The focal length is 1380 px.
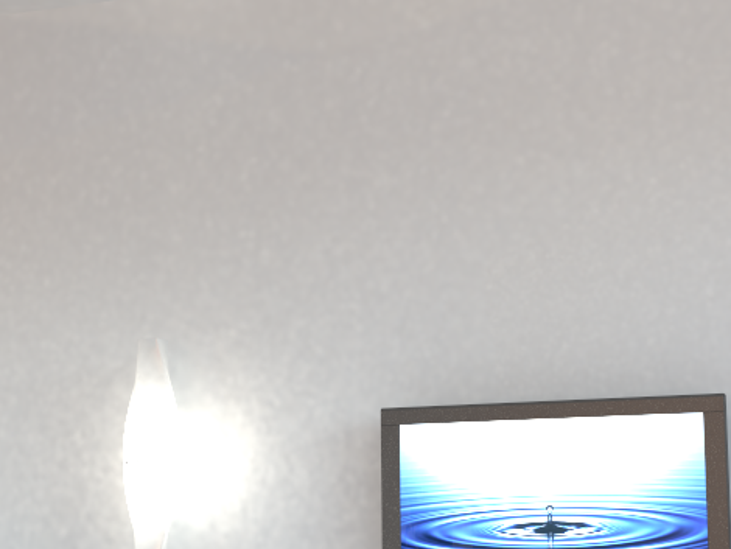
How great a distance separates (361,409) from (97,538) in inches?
52.7

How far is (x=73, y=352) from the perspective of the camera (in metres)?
6.32

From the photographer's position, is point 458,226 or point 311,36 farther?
point 311,36

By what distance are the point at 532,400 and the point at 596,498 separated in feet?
1.83

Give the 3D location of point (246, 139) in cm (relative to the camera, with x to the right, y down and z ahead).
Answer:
(-51, -59, 617)

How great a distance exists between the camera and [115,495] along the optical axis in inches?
241

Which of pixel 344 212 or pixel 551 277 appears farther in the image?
pixel 344 212

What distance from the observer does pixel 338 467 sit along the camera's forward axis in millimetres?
5759

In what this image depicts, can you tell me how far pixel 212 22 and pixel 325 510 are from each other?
2.23 metres

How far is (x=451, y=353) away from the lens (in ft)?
18.6

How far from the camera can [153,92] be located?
638 cm

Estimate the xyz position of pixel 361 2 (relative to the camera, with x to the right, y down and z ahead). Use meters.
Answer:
(-0.01, -1.17, 6.06)

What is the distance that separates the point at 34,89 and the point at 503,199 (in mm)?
2331

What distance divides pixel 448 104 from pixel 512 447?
1.51m

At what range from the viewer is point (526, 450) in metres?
5.22

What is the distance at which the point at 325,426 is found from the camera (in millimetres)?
5811

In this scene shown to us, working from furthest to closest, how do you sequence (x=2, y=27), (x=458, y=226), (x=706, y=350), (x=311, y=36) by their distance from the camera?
1. (x=2, y=27)
2. (x=311, y=36)
3. (x=458, y=226)
4. (x=706, y=350)

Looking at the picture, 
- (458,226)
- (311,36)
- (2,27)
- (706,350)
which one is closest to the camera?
(706,350)

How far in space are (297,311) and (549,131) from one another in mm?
1313

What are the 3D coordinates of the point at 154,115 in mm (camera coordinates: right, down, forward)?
(-929, -702, 6355)

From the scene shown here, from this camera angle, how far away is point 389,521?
5382 millimetres

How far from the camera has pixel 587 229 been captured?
18.1ft

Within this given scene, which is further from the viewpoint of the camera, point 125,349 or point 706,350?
point 125,349
